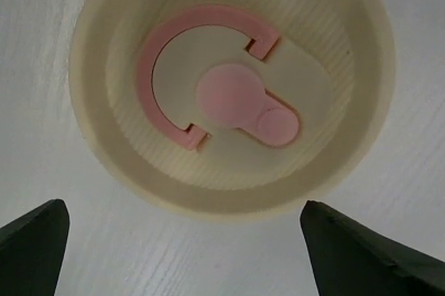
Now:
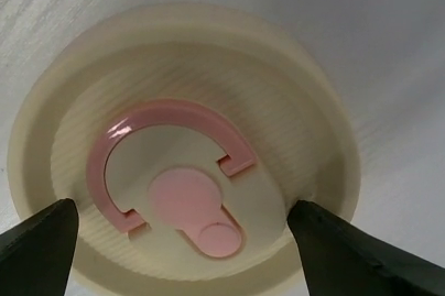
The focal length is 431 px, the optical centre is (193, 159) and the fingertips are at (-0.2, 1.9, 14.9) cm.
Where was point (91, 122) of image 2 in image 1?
[130, 57]
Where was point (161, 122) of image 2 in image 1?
[183, 29]
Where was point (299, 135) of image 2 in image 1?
out of view
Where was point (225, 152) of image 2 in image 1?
[248, 36]
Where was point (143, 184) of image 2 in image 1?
[190, 95]
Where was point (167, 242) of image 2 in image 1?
[232, 144]
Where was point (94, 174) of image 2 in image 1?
[147, 103]
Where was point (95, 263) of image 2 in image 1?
[180, 191]
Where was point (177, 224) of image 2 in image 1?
[233, 123]
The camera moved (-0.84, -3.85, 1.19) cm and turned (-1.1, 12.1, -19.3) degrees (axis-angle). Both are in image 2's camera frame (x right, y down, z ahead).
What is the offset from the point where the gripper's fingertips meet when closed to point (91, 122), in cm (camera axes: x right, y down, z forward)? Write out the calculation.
In image 1: (130, 57)
Lens distortion: small
With the camera's turn undone = (130, 57) rotated by (1.1, -12.1, 19.3) degrees = (76, 12)
Shift in y = 12 − 122 = -110 px
Pixels from centre = 12 − 159 = -147 px
Depth = (focal length × move down − pixels from centre × move ahead) ÷ shift = (431 × (-3.85) − (-147) × 1.19) ÷ (-110) = (-1659.35 − (-174.93)) ÷ (-110) = -1484.42 ÷ (-110) = 13.5 cm
Right of the camera = (x − centre x) × depth ÷ focal length = (91 − 193) × 13.5 ÷ 431 = -3.2 cm
Down from the camera = (y − centre y) × depth ÷ focal length = (122 − 159) × 13.5 ÷ 431 = -1.2 cm
From the fingertips = (right, down, depth) − fingertips = (-3.2, -1.2, 13.5) − (-0.2, 1.9, 14.9) = (-3.0, -3.1, -1.4) cm
Between the fingers? no
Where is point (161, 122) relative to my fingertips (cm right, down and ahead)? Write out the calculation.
In image 1: (183, 29)
Lens distortion: small
With the camera's turn undone = (183, 29) rotated by (1.1, -12.1, 19.3) degrees = (138, 6)
Shift in y = 6 − 122 = -116 px
Pixels from centre = 6 − 159 = -153 px
Depth = (focal length × move down − pixels from centre × move ahead) ÷ shift = (431 × (-3.85) − (-153) × 1.19) ÷ (-116) = (-1659.35 − (-182.07)) ÷ (-116) = -1477.28 ÷ (-116) = 12.7 cm
Right of the camera = (x − centre x) × depth ÷ focal length = (161 − 193) × 12.7 ÷ 431 = -0.9 cm
Down from the camera = (y − centre y) × depth ÷ focal length = (122 − 159) × 12.7 ÷ 431 = -1.1 cm
From the fingertips = (right, down, depth) − fingertips = (-0.9, -1.1, 12.7) − (-0.2, 1.9, 14.9) = (-0.7, -3.0, -2.2) cm
Between the fingers? no
